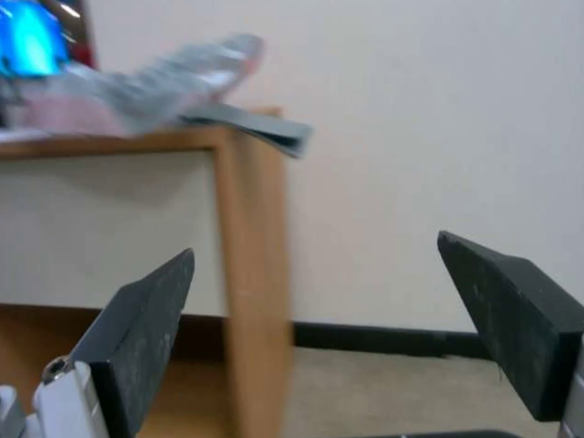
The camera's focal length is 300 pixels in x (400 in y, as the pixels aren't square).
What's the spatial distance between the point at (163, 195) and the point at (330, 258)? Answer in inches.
18.0
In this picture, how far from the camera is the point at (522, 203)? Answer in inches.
25.1
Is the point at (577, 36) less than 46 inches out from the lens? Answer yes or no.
yes
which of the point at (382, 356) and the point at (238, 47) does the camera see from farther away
point at (382, 356)
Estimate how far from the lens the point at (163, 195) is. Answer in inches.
13.7
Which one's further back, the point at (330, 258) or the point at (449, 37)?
point at (330, 258)
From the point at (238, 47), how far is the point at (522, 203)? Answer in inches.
24.9
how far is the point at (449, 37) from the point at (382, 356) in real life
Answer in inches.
22.1
